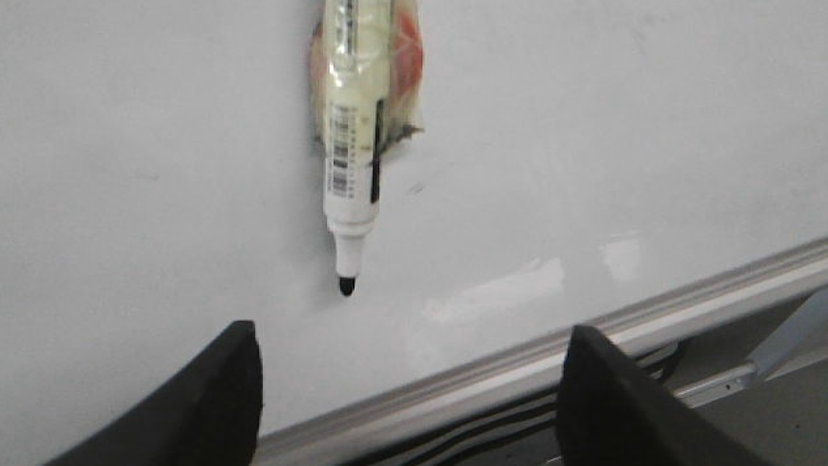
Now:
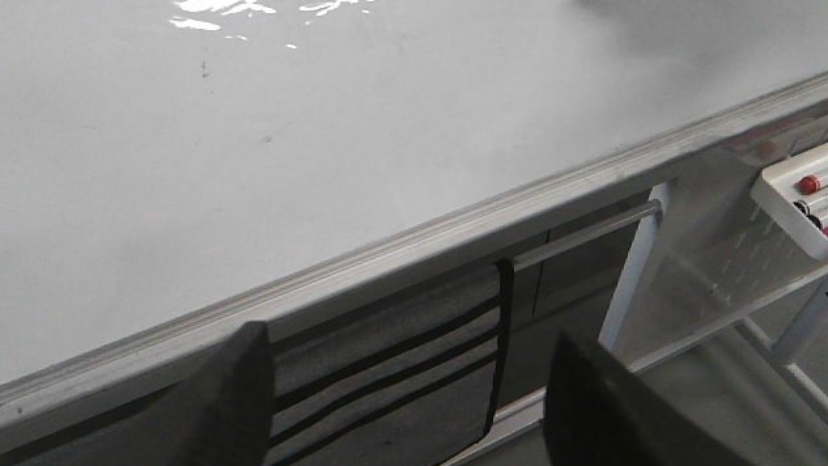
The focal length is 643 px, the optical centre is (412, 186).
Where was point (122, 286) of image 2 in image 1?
hidden
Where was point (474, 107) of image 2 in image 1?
[721, 119]
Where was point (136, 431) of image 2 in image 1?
on the gripper
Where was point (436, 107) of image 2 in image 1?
[663, 120]
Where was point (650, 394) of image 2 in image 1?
on the gripper
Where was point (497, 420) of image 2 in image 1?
hidden
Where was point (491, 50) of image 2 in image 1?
[766, 29]
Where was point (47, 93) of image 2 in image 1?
[78, 106]
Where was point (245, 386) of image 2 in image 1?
on the gripper
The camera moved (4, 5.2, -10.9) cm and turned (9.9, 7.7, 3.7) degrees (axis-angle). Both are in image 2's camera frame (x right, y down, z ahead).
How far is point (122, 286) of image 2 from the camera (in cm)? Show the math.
In image 1: hidden, so can't triangulate
Estimated depth ≈ 29.2 cm
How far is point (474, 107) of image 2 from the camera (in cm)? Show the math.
In image 1: (721, 119)
Lens distortion: small
With the camera's turn undone = (721, 119) rotated by (-9.9, -7.7, -3.7) degrees = (618, 215)
Parallax in x = 618 − 474 = 144 px
Pixels from centre = 618 − 412 = 206 px
Depth = (focal length × move right − pixels from centre × move ahead) ÷ parallax = (643 × 4 − 206 × (-10.9)) ÷ 144 = (2572 − (-2245.4)) ÷ 144 = 4817.4 ÷ 144 = 33.5 cm
